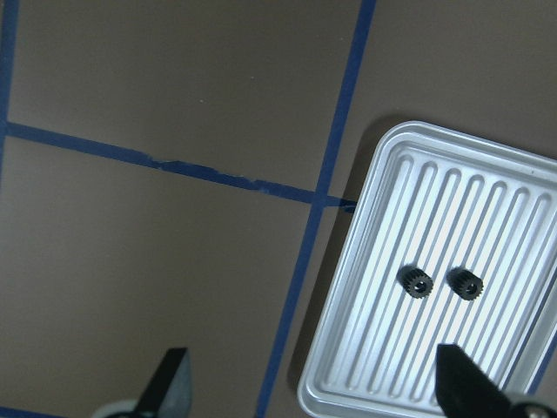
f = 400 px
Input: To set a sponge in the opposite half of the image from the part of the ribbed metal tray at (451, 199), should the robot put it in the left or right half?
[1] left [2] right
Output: [1] left
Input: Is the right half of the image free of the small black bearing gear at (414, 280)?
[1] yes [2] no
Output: [2] no
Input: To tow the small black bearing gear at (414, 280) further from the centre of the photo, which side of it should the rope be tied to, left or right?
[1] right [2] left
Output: [1] right
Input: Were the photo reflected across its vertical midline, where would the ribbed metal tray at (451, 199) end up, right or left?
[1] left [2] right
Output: [1] left
